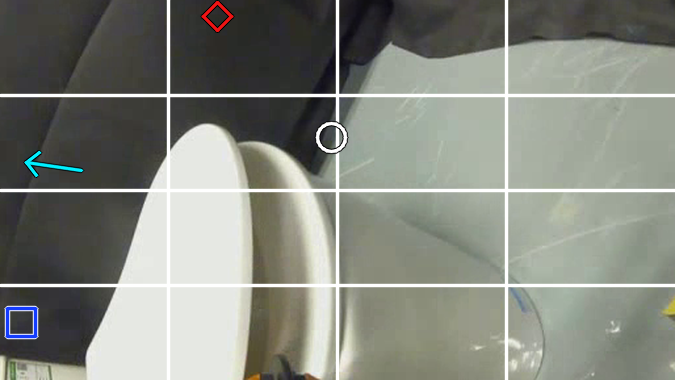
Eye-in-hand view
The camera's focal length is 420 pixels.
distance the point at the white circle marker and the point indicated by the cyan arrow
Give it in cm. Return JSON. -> {"value_cm": 75}
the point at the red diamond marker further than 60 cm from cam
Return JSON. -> {"value": true}
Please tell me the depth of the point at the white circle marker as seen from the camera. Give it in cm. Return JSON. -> {"value_cm": 112}
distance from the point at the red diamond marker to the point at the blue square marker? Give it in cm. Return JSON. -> {"value_cm": 95}
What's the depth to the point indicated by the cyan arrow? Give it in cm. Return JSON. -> {"value_cm": 67}
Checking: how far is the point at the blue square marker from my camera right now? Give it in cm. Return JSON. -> {"value_cm": 77}
